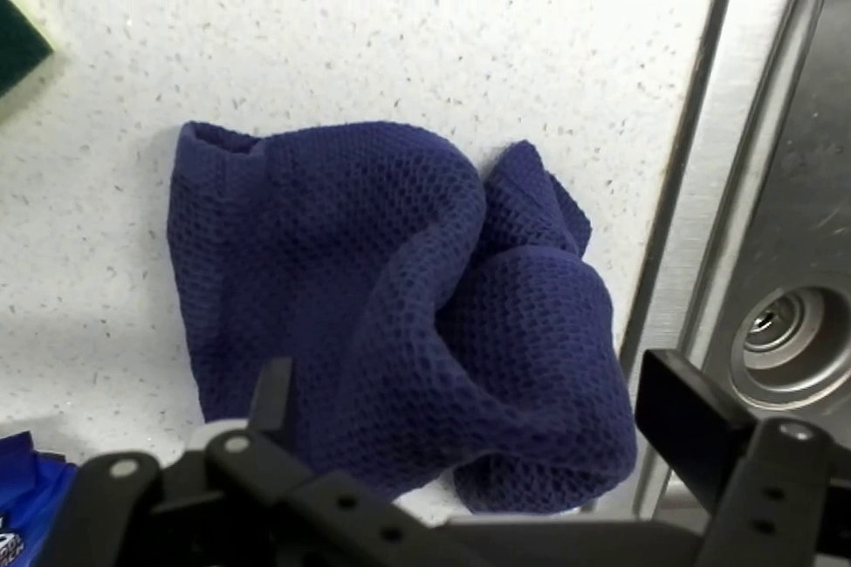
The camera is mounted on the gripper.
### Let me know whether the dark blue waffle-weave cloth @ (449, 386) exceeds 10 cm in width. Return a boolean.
true

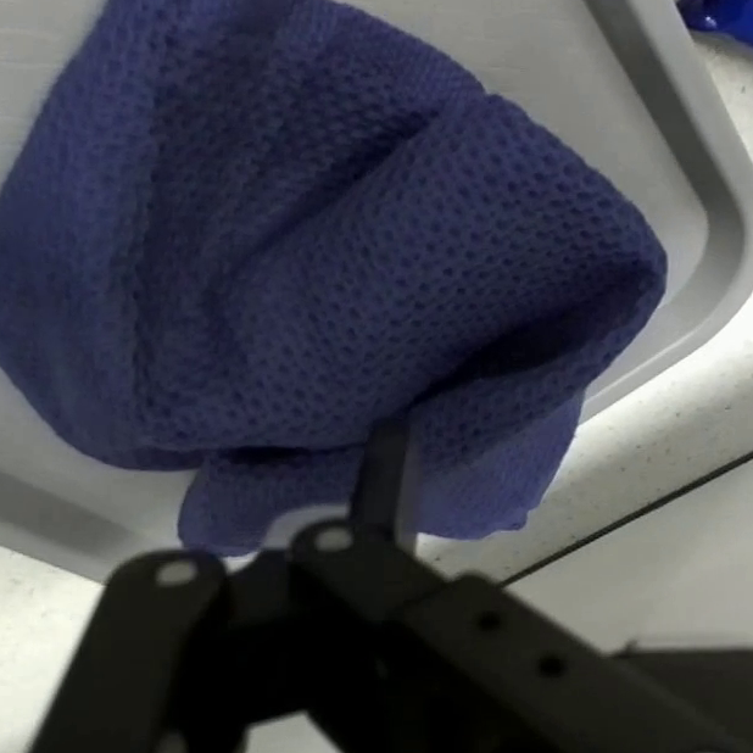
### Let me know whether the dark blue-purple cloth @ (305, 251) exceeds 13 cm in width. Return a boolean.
true

